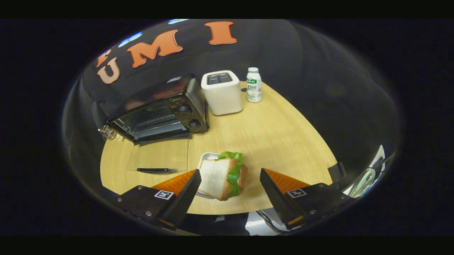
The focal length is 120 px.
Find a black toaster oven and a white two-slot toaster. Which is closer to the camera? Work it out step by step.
Black toaster oven: pixel (159, 109), depth ≈ 36.2 cm
White two-slot toaster: pixel (222, 92), depth ≈ 32.6 cm
Depths: 32.6 < 36.2
Answer: white two-slot toaster
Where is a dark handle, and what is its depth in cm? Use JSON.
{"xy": [153, 170], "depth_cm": 27.3}
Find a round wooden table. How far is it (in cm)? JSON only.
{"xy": [280, 138], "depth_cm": 32.8}
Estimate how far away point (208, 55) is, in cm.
46.6
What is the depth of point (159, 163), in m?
0.31
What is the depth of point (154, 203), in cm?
5.3
